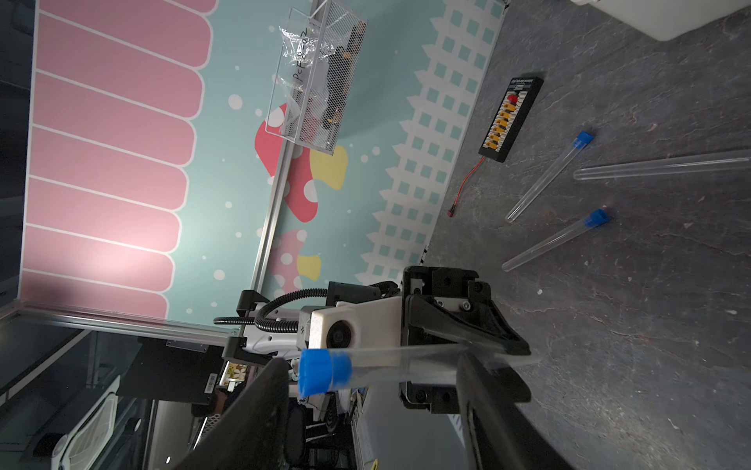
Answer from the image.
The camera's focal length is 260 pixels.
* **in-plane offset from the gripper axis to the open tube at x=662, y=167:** Right: 12.1 inches and up: 0.7 inches.
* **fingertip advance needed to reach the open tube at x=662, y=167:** 8.5 inches.
